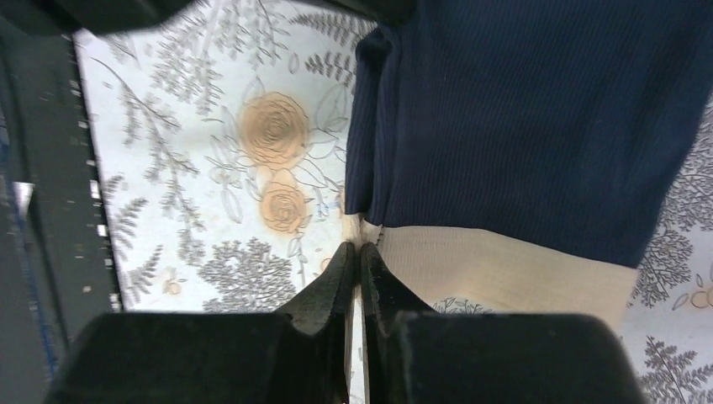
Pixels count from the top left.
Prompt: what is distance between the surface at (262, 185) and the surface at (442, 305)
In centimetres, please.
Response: approximately 11.4 centimetres

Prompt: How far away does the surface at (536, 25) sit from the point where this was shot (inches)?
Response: approximately 6.0 inches

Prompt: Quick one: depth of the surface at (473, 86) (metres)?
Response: approximately 0.160 metres

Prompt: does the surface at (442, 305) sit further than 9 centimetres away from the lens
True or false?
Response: true

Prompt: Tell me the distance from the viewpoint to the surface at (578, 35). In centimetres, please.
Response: approximately 14.9 centimetres

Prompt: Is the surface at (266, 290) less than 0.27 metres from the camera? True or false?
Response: true

